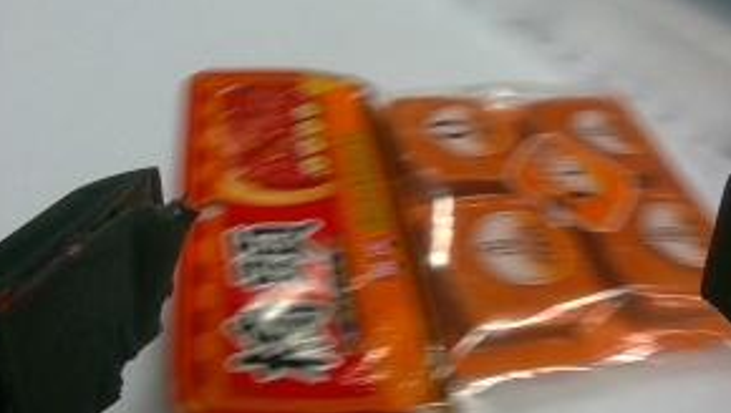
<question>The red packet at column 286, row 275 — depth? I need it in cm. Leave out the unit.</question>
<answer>19.9</answer>
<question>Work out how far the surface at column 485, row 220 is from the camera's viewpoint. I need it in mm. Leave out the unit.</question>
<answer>219</answer>
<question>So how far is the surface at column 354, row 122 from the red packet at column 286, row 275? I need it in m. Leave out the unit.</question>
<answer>0.089</answer>
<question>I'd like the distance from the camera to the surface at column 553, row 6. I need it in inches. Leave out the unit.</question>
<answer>14.3</answer>
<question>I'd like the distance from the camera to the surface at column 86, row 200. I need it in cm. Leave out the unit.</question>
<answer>7.9</answer>
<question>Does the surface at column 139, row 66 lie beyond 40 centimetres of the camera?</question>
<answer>Nope.</answer>
